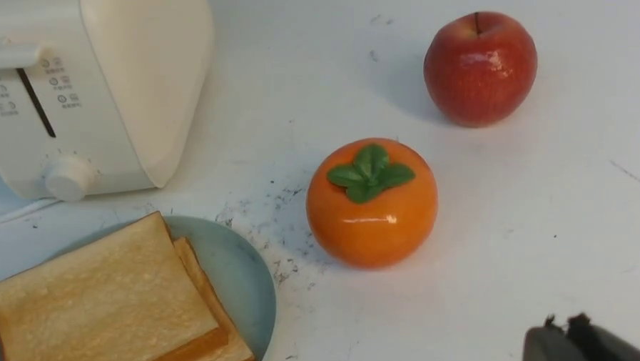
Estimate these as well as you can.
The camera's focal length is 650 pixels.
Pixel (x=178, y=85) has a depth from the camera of 0.500 meters.
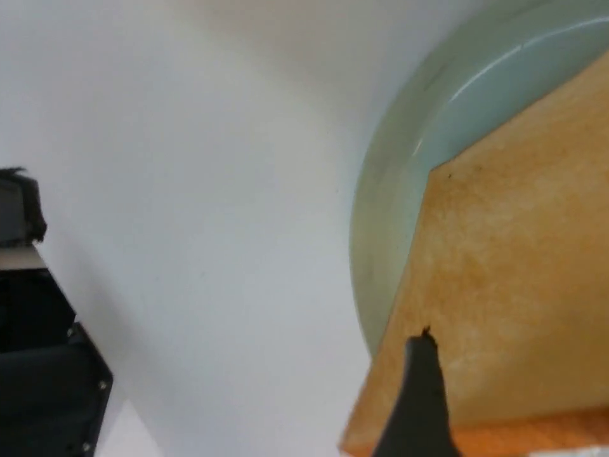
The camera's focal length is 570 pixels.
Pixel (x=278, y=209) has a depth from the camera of 0.320 meters.
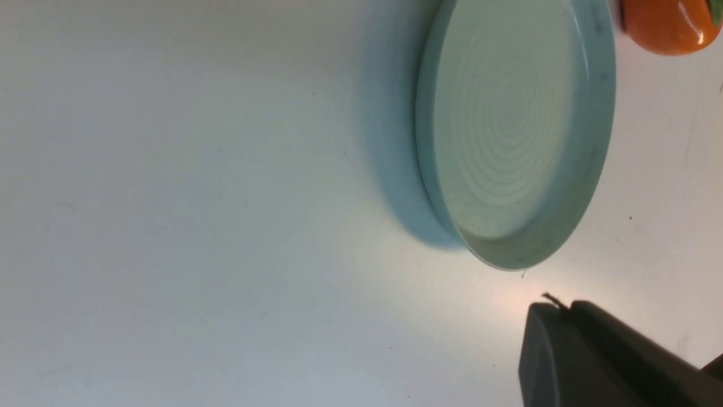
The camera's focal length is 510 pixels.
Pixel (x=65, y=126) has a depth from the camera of 0.150 meters.
